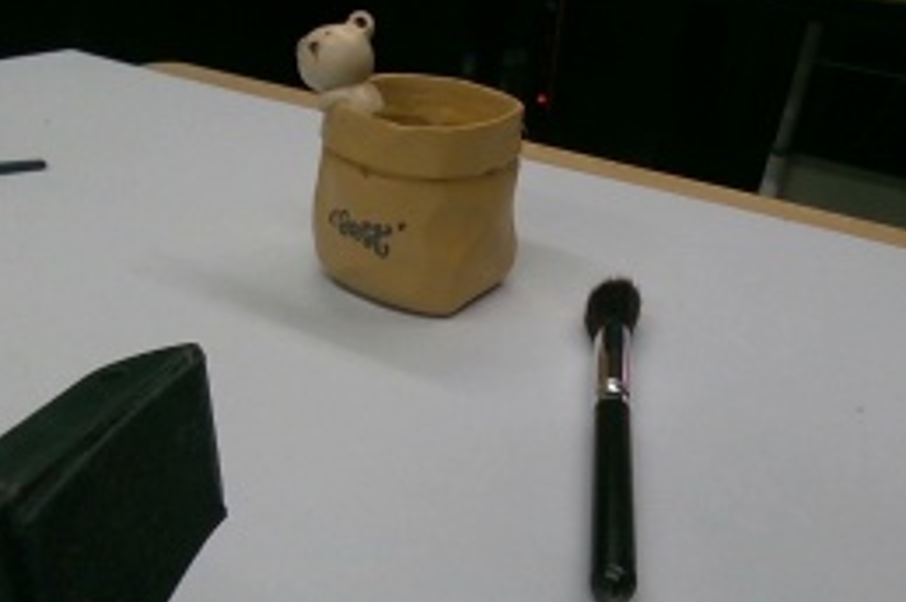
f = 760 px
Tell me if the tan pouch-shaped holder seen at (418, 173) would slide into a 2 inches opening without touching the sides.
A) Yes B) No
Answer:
B)
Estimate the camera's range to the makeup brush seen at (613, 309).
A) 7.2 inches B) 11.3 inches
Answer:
B)
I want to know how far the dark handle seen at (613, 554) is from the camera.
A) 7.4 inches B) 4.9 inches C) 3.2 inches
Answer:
A)
